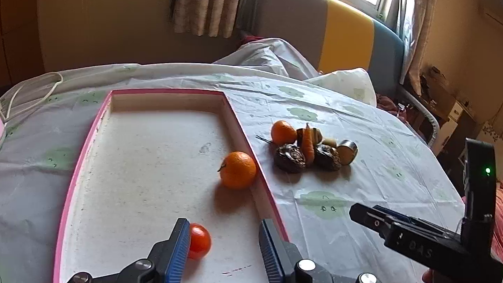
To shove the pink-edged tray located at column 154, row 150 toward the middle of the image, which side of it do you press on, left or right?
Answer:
left
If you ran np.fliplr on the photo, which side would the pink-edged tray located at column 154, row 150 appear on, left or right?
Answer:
right
